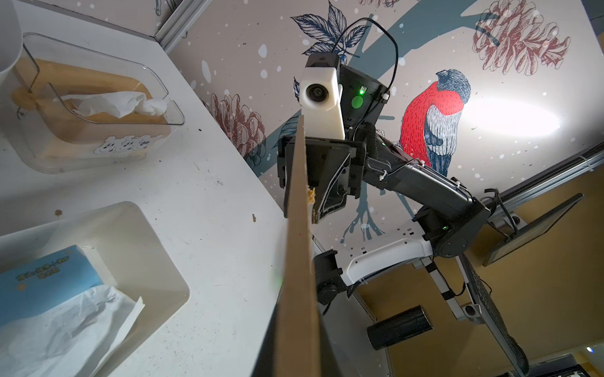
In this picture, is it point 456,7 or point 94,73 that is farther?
point 456,7

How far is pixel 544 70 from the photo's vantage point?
62.3 cm

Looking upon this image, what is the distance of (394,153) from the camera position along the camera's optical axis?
0.34 m

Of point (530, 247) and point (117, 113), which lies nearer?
point (117, 113)

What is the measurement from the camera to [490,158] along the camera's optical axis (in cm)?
71.7

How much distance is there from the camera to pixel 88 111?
0.900 ft

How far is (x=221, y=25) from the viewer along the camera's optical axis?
71.3cm

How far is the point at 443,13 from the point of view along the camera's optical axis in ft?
2.02

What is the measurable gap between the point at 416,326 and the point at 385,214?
1.130 feet

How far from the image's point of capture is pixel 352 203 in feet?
2.76

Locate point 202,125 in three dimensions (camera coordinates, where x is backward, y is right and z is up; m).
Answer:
(-0.661, -0.284, 0.170)

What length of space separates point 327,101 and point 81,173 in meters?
0.36

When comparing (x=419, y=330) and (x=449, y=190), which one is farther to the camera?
(x=419, y=330)

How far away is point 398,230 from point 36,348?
0.53 m

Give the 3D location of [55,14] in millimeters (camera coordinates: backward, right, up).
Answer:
(-433, -474, 314)

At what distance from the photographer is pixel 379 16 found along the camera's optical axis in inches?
25.24

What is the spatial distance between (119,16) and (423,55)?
82.4 cm
